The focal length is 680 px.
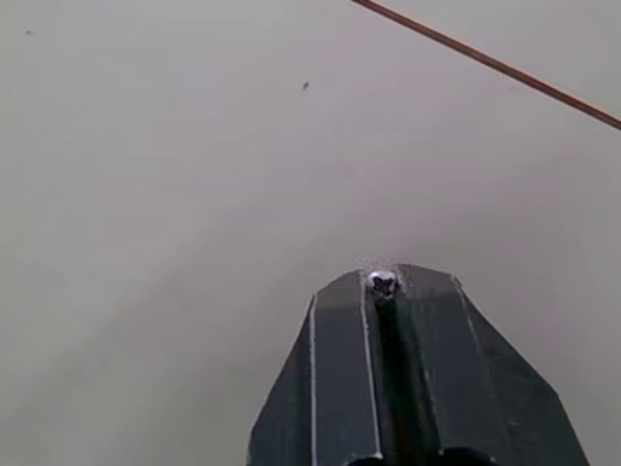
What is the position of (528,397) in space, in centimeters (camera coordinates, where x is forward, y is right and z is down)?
(6.7, 2.2, 1.7)

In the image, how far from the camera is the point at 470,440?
0.061 m

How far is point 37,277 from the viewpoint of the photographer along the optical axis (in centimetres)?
14.5

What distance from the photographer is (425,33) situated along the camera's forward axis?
185 millimetres

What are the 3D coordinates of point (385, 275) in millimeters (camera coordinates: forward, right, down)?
(89, 10, 6)

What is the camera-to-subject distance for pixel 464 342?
0.072 m

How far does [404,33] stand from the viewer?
0.609 ft

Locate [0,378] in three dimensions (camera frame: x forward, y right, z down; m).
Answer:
(0.131, -0.060, 0.028)

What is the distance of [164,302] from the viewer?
0.452 ft

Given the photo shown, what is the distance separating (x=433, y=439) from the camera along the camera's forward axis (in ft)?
0.204

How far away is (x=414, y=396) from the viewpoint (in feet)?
0.224

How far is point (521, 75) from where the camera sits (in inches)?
6.81
